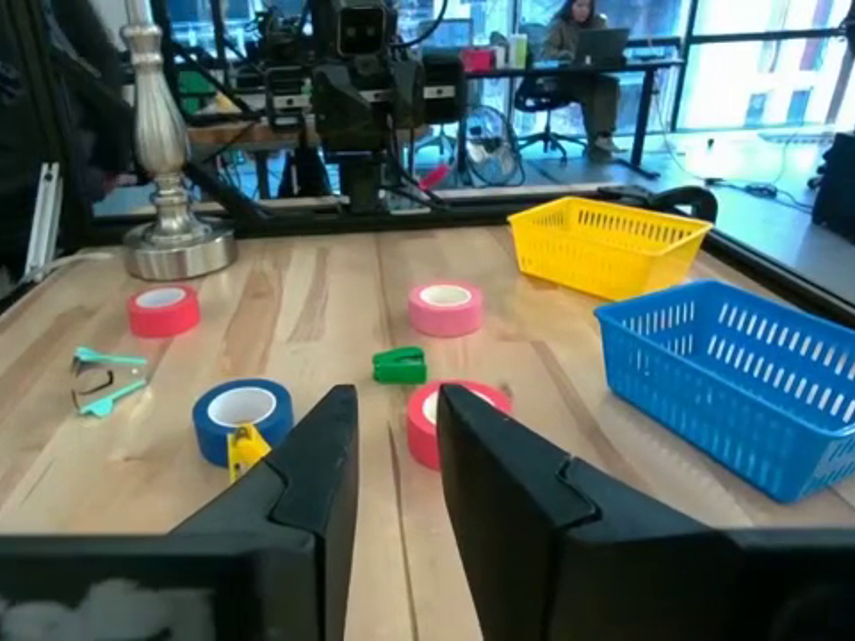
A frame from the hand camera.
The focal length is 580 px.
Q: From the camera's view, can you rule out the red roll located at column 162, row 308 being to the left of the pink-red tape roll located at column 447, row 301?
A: No
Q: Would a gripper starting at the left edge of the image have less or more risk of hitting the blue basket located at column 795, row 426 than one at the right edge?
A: Less
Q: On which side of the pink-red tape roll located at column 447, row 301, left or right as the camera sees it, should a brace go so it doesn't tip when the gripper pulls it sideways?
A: Left
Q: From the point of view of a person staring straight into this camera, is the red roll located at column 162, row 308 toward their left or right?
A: Right
